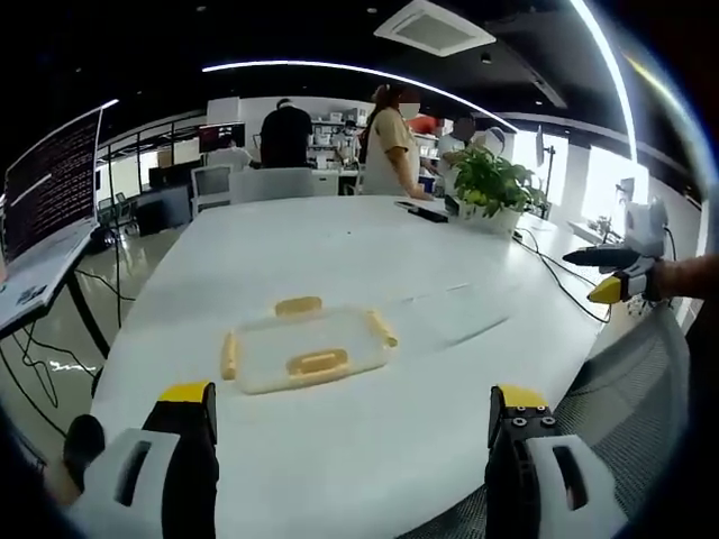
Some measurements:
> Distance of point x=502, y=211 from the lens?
Roughly 716 mm from the viewpoint.
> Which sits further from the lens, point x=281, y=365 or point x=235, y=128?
I'd go with point x=235, y=128.
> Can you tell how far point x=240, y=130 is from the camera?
The depth is 2526 mm.
